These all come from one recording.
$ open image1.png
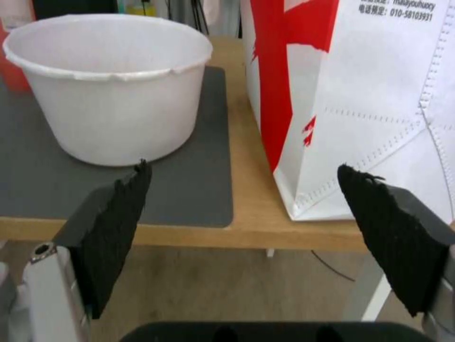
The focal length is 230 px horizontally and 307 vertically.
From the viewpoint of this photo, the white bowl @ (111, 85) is 21.6 centimeters away.
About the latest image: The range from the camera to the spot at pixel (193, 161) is 30.6 centimeters.
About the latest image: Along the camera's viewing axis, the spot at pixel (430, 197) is 24.2 centimeters out.
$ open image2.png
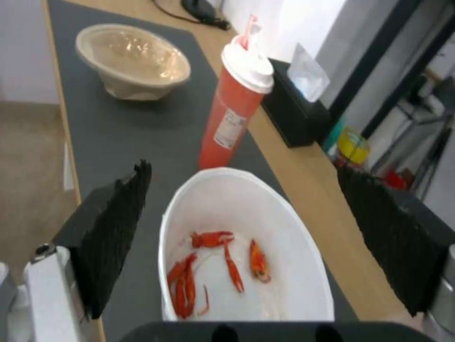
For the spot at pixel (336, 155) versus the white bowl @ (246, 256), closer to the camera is the white bowl @ (246, 256).
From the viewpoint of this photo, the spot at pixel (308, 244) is 34.4 centimeters away.
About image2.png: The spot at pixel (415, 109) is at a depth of 150.4 centimeters.
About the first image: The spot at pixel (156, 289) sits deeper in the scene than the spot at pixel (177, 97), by 70.8 centimeters.
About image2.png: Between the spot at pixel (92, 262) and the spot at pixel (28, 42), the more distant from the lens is the spot at pixel (28, 42).
